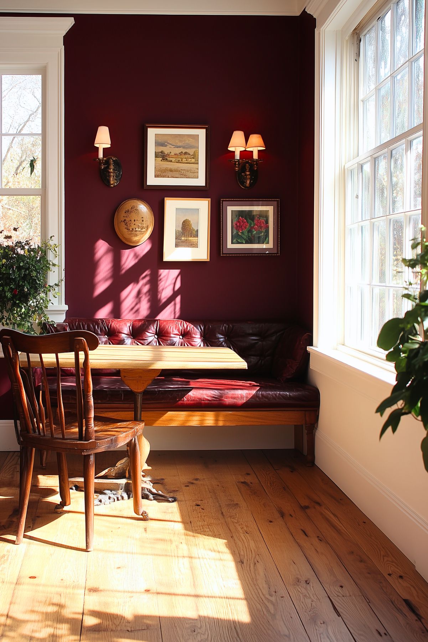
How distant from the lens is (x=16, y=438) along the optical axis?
4207mm

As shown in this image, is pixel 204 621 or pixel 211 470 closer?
pixel 204 621

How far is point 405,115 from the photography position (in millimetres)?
2863

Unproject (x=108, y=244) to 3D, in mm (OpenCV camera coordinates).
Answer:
(-811, -589, 4410)

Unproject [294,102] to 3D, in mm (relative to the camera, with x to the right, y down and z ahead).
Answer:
(630, -1698, 4469)

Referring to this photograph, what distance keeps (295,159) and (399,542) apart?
2969 mm

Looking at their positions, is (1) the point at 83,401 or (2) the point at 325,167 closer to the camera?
(1) the point at 83,401

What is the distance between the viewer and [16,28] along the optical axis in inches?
168

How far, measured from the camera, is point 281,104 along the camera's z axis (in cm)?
447

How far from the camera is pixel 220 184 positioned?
446cm

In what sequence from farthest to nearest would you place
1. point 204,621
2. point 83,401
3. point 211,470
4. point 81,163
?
point 81,163, point 211,470, point 83,401, point 204,621

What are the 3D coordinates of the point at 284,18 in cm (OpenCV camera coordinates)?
(54, -232, 440)

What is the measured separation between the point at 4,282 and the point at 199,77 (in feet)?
6.98

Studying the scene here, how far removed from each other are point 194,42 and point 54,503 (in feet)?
11.3

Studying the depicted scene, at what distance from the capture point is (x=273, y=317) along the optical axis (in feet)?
15.0

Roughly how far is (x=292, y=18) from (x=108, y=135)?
5.51ft

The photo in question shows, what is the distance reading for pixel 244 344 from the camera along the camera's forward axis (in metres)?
4.32

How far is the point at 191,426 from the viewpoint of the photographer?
4027mm

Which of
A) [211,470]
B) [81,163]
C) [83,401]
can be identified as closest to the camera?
[83,401]

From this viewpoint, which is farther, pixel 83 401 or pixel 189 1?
pixel 189 1

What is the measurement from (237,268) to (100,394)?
1.53m

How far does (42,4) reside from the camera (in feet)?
14.0

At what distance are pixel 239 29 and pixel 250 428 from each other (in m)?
3.03
